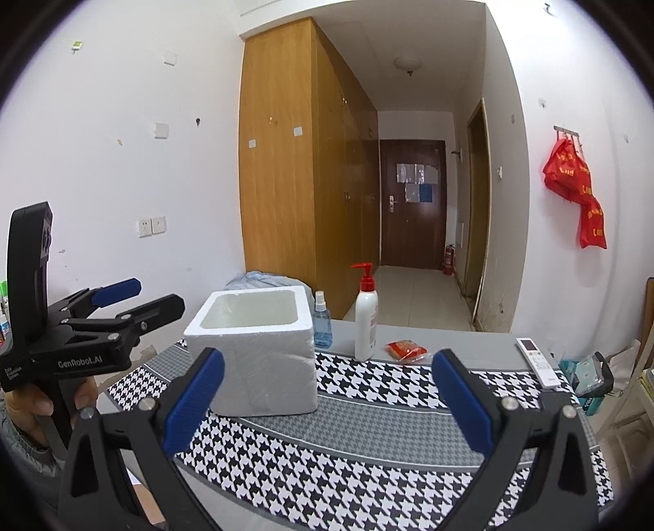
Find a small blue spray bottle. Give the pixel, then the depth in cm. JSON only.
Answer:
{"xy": [322, 321], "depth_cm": 54.6}

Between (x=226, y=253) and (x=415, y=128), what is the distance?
3.384 meters

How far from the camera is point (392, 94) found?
8.615 ft

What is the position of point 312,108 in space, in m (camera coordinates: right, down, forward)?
(-0.093, -1.087, 1.334)

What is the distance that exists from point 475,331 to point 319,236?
1595mm

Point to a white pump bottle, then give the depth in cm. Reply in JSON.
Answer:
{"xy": [365, 315], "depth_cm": 46.8}

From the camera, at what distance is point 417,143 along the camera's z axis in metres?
3.293

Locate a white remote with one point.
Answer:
[538,362]

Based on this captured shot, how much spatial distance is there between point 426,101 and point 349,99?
5.184ft

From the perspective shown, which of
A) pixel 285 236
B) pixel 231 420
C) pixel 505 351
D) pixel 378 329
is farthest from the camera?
pixel 285 236

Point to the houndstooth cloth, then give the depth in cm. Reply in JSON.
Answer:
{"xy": [368, 441], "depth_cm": 30.1}

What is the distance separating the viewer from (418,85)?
2229mm

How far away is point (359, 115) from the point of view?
237.6cm

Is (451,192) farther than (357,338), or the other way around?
(451,192)

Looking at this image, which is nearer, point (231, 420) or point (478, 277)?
point (231, 420)

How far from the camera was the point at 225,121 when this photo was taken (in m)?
1.382

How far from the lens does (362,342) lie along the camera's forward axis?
1.589 feet

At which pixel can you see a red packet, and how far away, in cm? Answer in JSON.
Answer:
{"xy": [406, 351], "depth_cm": 48.3}

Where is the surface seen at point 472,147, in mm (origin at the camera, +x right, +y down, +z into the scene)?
(1581, -1425, 2119)

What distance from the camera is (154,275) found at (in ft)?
3.613

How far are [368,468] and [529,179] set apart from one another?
1436 mm

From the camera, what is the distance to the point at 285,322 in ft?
1.548
